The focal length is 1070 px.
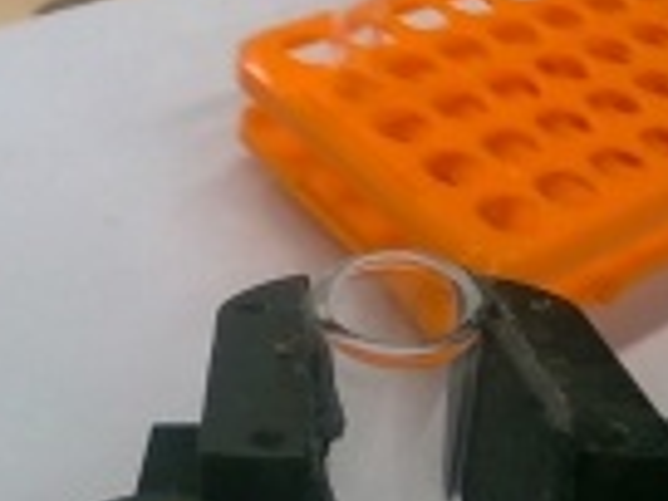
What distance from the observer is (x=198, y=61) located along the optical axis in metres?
0.411

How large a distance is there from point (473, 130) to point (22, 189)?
145mm

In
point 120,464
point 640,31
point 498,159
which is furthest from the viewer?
point 640,31

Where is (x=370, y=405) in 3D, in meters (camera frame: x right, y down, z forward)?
(0.003, 0.014, 0.095)

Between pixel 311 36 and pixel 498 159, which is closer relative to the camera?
pixel 498 159

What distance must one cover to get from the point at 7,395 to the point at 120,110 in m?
0.135

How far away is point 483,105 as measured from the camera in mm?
327

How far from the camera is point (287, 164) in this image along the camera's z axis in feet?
1.110

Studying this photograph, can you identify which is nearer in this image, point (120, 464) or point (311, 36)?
point (120, 464)

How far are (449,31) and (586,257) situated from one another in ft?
0.319

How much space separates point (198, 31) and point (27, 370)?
0.186m

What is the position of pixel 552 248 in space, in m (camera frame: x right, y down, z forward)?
(0.057, 0.000, 0.283)

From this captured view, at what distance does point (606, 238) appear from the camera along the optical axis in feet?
0.974

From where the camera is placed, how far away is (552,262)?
11.26 inches

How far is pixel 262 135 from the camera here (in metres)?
0.346

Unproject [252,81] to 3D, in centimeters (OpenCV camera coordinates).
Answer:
(-2.5, -5.1, 32.7)

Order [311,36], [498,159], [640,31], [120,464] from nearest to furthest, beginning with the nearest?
[120,464], [498,159], [311,36], [640,31]

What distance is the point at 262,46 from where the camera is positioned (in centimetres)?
33.3

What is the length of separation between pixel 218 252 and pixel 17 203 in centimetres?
6.7

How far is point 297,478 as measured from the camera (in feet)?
0.262

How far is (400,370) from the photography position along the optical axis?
0.312ft

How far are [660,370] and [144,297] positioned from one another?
15.4cm
